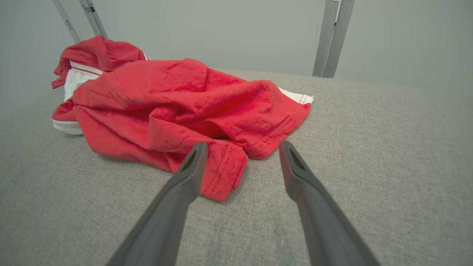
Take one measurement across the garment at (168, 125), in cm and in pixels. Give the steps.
True span ~ 13.9 cm
Endpoints: (154, 166), (193, 59)
Span in the image = sqrt((193 - 154)**2 + (166 - 59)**2) = 114 px
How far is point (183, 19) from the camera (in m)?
0.69
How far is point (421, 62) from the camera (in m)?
0.51
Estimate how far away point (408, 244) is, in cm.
12.7
